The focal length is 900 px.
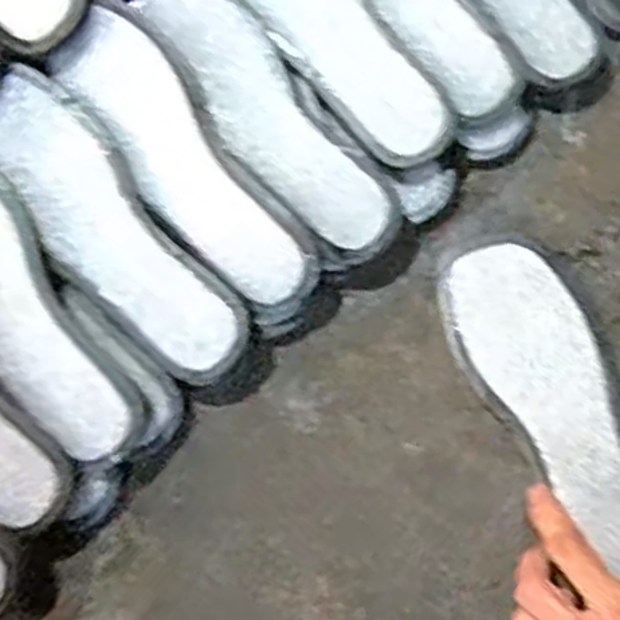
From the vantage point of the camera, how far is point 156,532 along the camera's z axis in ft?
1.87

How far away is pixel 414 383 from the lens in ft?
1.88

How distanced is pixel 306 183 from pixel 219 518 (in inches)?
8.53

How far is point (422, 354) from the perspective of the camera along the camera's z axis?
0.57 meters

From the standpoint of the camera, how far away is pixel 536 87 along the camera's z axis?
0.60 metres

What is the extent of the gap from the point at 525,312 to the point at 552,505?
0.13 m

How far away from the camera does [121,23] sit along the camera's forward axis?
584 mm

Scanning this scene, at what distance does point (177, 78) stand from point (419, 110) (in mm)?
153

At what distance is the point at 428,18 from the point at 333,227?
15.5 cm

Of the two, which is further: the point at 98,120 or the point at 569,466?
the point at 98,120

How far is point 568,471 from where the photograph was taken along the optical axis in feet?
1.72

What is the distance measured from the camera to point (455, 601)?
1.747 ft

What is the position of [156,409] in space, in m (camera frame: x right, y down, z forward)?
(-0.092, 0.062, 0.569)

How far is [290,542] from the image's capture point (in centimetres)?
55.8

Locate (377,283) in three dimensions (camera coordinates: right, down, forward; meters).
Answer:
(0.046, -0.017, 0.588)

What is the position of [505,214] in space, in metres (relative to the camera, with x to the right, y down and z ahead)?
(0.132, -0.064, 0.592)

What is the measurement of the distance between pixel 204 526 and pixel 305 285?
0.16 metres

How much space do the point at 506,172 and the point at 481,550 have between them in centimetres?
25.1

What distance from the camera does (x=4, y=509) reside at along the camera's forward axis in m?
0.55
